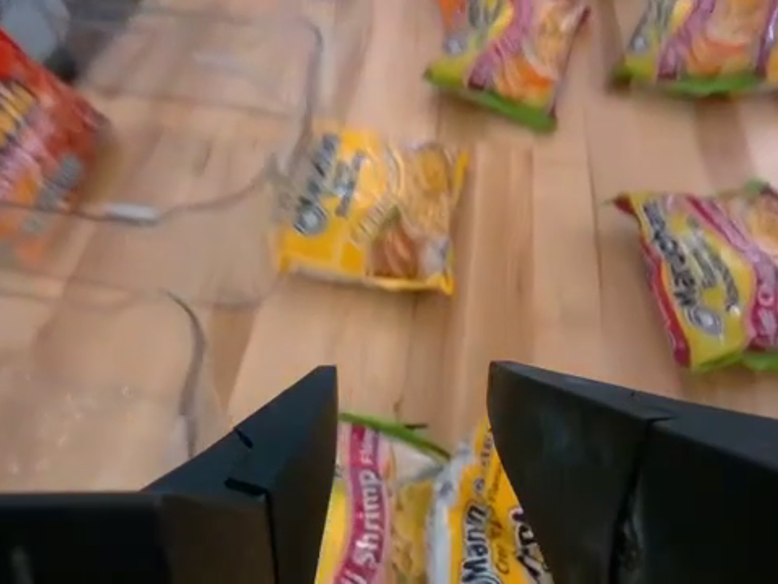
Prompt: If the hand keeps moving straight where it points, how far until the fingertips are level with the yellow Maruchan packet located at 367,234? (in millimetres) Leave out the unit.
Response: 224

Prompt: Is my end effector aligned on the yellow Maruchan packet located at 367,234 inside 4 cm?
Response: Yep

